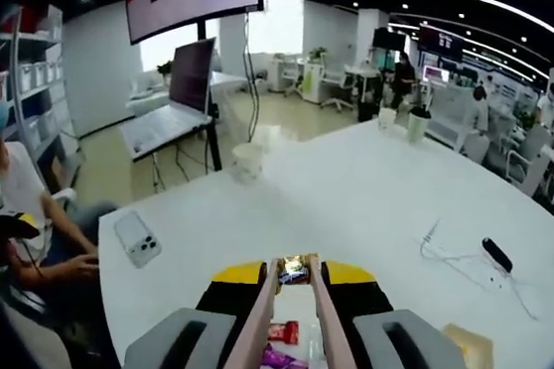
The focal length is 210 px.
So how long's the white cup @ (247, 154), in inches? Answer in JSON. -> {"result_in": 3.7}
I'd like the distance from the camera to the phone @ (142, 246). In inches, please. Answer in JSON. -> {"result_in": 11.9}
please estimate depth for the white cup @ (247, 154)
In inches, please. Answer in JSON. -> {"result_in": 18.8}
